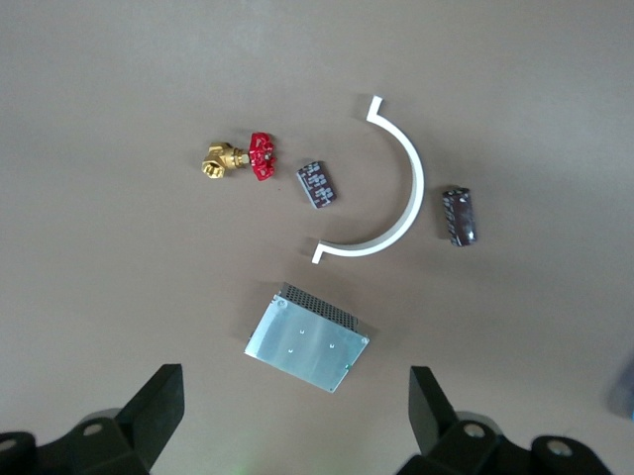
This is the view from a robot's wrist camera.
Give me the width of the grey metal box, please. (in cm) Tell me briefly.
12.9 cm, roughly.
Along the viewing direction, how far away is the white curved bracket, in cm? Tell me briefly.
Looks like 44.1 cm.
The dark brown electrolytic capacitor located at (457, 200) is how far from the camera, in cm? Tell me briefly.
42.0 cm or so.
Please, the length of the dark brown electrolytic capacitor located at (457, 200), in cm? Tell me briefly.
around 6.5 cm
